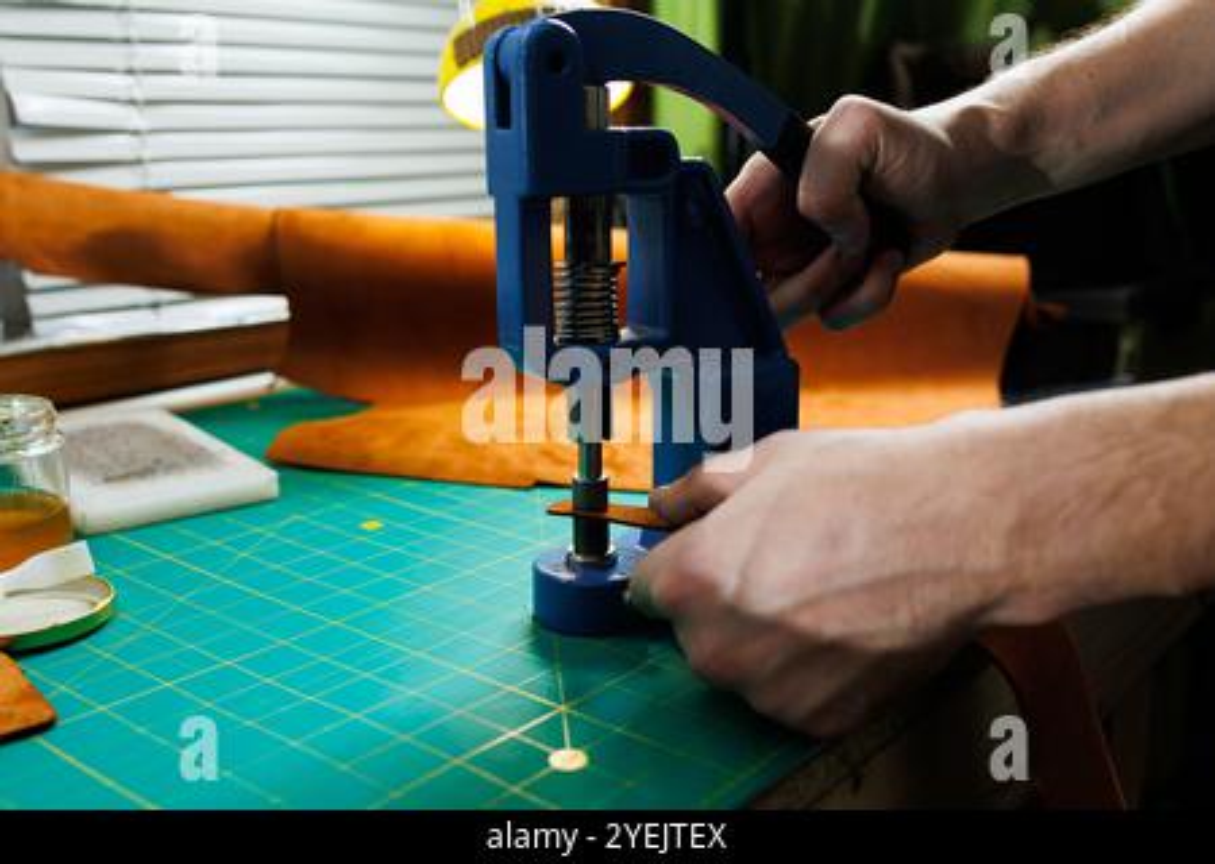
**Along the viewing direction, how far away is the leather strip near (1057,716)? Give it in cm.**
78.3 cm

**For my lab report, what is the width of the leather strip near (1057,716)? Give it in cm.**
3.1 cm

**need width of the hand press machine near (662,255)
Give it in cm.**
14.6 cm

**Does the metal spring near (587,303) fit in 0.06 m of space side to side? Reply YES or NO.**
YES

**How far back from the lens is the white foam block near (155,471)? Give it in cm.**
101.9 cm

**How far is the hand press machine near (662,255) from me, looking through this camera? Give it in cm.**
80.3 cm

